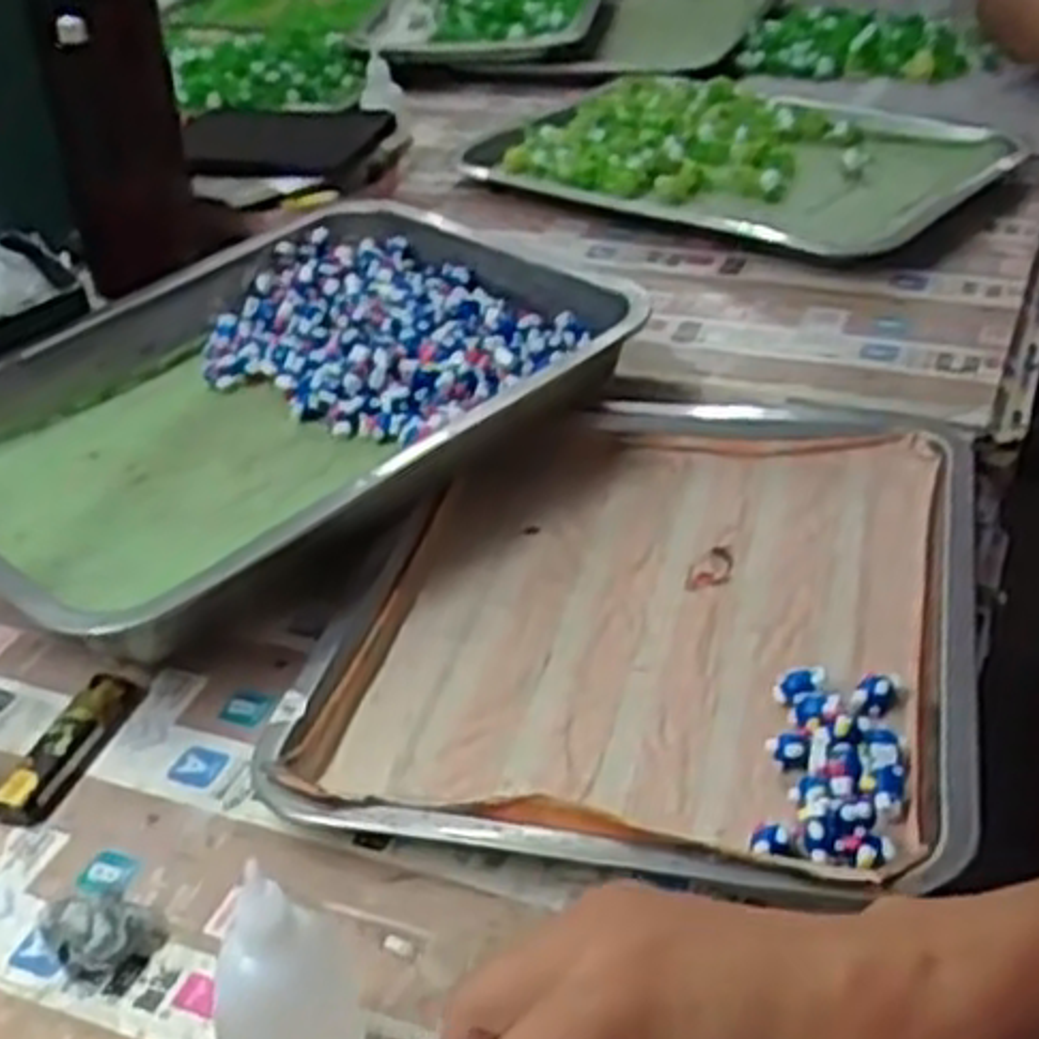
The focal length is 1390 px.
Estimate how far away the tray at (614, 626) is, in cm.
59.6
